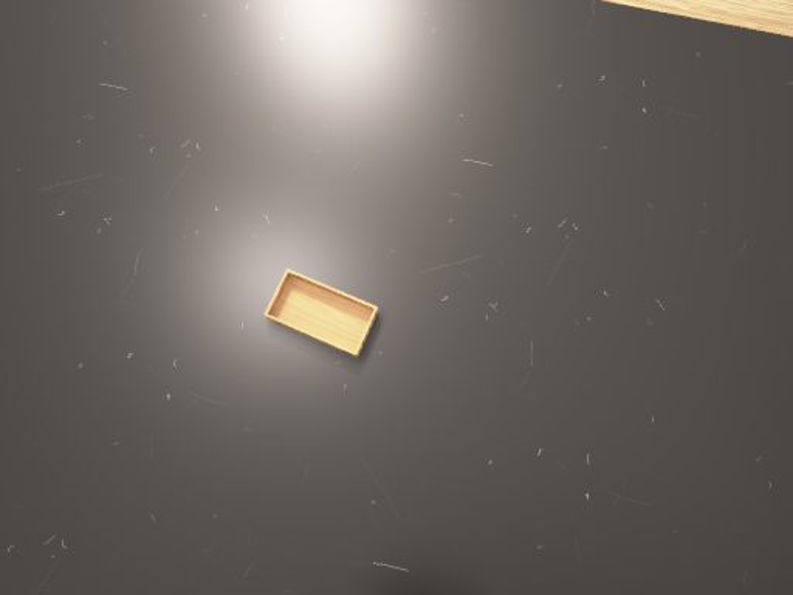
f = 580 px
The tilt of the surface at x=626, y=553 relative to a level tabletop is 0°.
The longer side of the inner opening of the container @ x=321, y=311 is 62 millimeters.
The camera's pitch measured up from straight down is 13°.
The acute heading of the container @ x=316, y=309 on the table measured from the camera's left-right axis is 23°.
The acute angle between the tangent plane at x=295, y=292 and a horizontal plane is 1°.
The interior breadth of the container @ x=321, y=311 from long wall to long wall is 31 millimeters.
